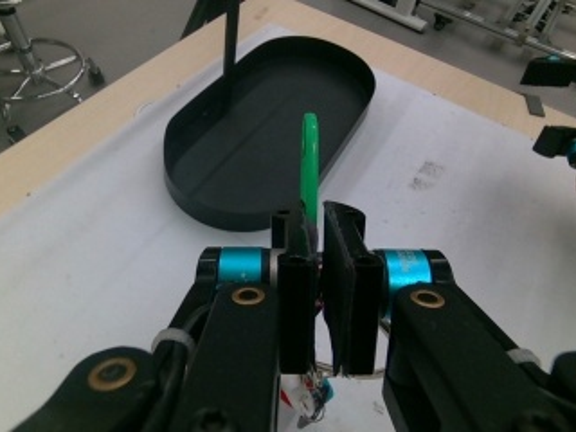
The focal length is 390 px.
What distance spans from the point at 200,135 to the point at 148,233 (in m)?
0.125

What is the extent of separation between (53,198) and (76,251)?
62mm

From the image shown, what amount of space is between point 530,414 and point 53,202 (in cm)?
38.0

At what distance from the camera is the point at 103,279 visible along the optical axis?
1.004 ft

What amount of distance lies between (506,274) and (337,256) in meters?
0.332

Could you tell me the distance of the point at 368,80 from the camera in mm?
473

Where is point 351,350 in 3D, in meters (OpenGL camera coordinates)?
(0.013, -0.028, -0.082)

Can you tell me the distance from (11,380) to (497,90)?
645 mm

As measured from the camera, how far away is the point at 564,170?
1.490 feet

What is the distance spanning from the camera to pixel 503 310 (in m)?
0.337

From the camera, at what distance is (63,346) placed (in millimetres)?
274

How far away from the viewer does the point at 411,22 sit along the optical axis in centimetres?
189.5

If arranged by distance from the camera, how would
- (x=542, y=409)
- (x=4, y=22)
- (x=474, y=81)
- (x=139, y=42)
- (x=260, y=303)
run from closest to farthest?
(x=542, y=409), (x=260, y=303), (x=474, y=81), (x=4, y=22), (x=139, y=42)

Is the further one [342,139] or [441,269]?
[342,139]

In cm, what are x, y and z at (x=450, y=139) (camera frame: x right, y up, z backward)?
(18.9, 8.9, -45.8)

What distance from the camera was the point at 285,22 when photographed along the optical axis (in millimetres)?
600

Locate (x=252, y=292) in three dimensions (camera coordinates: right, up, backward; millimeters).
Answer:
(-6, -14, -71)

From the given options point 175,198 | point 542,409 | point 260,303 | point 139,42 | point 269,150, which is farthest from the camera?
point 139,42

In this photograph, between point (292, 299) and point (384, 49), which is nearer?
point (292, 299)

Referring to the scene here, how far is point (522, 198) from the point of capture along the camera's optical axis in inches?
16.44

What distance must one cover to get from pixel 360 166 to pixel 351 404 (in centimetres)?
23.3

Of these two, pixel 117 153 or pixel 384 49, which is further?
pixel 384 49

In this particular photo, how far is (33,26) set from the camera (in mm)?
1546
